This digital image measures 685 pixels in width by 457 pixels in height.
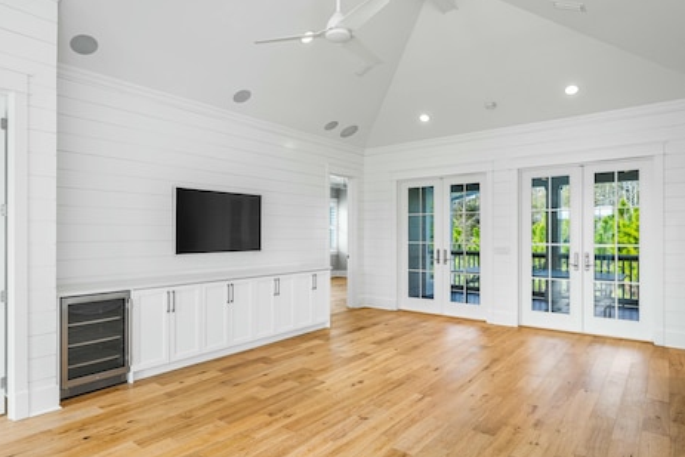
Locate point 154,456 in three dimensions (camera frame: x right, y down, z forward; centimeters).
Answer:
(-115, 139, 264)

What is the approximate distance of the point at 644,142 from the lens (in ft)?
19.5

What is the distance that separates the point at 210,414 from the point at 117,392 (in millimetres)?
971

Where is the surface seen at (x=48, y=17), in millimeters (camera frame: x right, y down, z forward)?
(-2191, -1576, 3182)

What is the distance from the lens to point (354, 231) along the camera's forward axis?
8032mm

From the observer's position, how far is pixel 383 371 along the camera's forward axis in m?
4.47

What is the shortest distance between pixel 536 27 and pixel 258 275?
4.15m

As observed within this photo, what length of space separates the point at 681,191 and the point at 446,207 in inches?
113

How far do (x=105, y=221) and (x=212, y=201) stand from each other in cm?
125

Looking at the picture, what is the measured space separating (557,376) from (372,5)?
12.1 feet

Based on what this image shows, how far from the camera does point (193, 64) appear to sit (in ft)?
14.7

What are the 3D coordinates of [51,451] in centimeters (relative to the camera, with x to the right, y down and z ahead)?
(-181, 139, 261)

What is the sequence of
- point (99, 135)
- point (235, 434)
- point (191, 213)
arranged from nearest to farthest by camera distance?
point (235, 434), point (99, 135), point (191, 213)

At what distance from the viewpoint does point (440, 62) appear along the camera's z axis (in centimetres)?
614

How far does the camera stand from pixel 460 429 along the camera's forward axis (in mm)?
3236

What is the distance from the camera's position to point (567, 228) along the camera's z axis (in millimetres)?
6502

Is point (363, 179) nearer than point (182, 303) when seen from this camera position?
No

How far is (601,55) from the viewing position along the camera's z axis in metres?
5.44

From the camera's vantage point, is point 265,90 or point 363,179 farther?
point 363,179

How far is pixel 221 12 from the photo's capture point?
409cm

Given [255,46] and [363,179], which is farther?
[363,179]

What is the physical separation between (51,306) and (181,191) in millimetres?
1900

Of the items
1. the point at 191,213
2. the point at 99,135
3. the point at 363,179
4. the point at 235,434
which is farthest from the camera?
the point at 363,179
